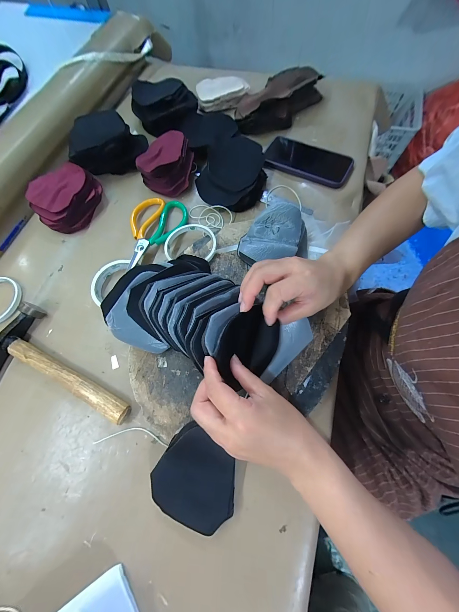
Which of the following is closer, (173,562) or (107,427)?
(173,562)

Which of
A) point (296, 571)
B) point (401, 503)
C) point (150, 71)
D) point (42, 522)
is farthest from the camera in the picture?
point (150, 71)

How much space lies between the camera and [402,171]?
3.617 feet

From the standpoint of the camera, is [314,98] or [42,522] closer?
[42,522]

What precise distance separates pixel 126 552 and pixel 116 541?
1.7 centimetres

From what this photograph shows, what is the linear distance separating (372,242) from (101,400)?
40.6cm

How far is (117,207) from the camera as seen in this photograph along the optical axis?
434 millimetres

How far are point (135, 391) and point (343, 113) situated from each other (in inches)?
25.26

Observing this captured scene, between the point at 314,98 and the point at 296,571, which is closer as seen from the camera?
the point at 296,571

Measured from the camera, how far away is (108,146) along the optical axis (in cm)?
40.8

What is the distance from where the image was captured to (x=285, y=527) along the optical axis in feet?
0.83

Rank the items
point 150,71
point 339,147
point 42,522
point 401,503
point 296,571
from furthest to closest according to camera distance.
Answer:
1. point 150,71
2. point 339,147
3. point 401,503
4. point 42,522
5. point 296,571

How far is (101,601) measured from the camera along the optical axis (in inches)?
8.80

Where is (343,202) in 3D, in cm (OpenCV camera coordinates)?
(20.6, -18.6, 40.8)

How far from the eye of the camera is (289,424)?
205 mm

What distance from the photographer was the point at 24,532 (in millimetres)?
264

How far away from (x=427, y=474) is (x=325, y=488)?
250mm

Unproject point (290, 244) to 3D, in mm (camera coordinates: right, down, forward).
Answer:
(91, -93, 339)

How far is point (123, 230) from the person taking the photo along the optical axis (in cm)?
41.6

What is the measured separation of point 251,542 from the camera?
0.25 metres

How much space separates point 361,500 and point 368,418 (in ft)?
0.57

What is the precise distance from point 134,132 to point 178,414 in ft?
1.77

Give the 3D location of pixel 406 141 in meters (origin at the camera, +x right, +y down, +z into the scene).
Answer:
(0.804, -0.745, 1.024)
